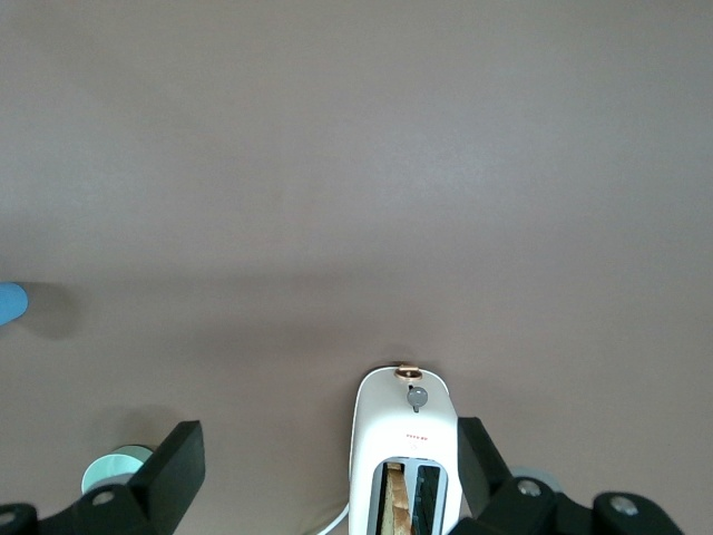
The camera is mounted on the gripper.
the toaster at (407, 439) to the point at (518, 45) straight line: 53.6 cm
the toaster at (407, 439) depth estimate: 50.2 cm
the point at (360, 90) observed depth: 60.0 cm
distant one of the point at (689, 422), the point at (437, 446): the point at (689, 422)
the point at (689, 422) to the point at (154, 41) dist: 96.8 cm
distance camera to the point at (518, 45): 58.3 cm
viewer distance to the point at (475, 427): 13.7 cm
